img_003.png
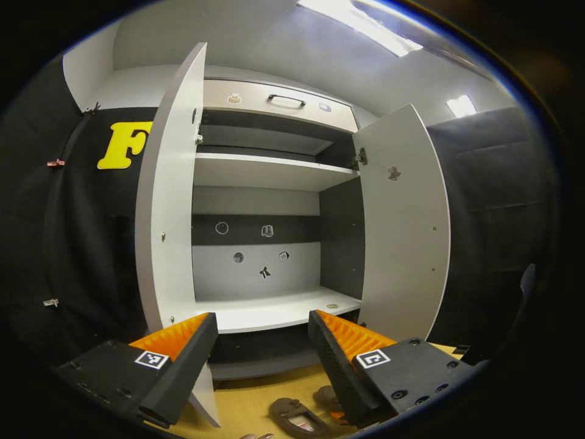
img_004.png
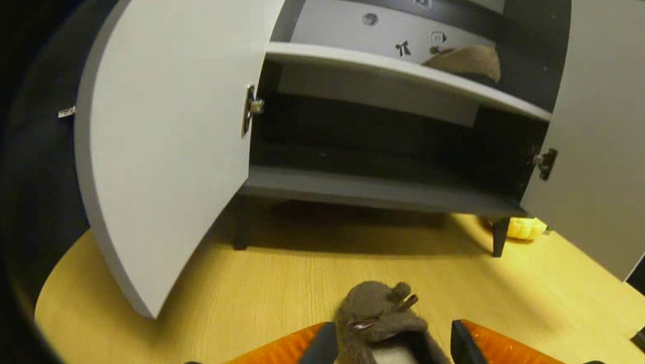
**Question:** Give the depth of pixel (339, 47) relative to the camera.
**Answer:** 51.6 cm

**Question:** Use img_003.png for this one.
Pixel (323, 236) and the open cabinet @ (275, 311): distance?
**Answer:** 37.9 cm

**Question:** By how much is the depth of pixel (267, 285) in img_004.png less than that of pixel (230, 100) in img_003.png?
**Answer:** 9.4 cm

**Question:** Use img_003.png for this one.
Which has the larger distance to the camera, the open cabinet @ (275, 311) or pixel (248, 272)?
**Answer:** pixel (248, 272)

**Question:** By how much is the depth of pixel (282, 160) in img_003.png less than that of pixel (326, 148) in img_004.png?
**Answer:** 9.9 cm

